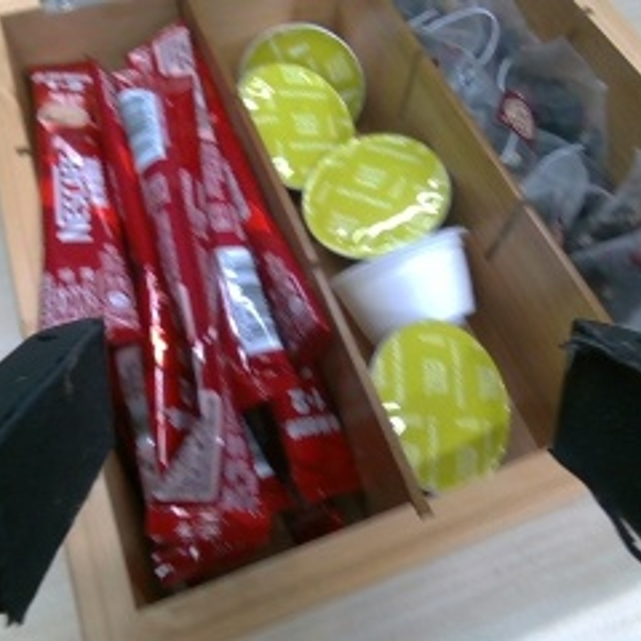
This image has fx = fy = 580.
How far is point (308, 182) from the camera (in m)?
0.223
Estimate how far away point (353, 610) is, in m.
0.192
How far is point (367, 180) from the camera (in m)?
0.215
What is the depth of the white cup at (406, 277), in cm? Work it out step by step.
Real size ~ 2.5 cm
Endpoints: (396, 251), (424, 320)
Size in the image = sqrt((424 - 396)**2 + (320 - 251)**2) = 74 px
Depth = focal length * real size / size in the image = 580 * 2.5 / 74 = 19.6 cm
